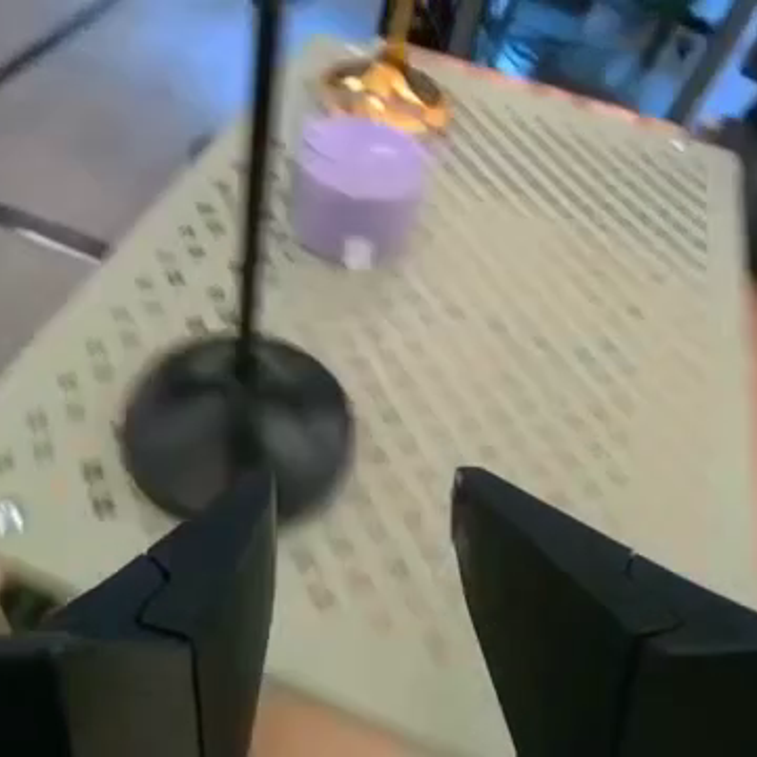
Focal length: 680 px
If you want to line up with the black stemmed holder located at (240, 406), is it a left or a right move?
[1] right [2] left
2
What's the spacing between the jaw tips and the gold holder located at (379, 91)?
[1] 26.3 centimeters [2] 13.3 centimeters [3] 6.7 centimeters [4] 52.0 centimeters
1
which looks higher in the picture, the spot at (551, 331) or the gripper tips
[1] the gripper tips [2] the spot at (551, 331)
2
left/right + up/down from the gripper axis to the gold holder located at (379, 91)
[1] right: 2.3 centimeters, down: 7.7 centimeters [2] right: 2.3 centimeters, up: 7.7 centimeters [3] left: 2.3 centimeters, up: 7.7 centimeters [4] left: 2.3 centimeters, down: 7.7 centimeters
2
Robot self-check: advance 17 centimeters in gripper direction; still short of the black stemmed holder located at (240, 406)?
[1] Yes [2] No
2
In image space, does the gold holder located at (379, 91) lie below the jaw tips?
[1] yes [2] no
2
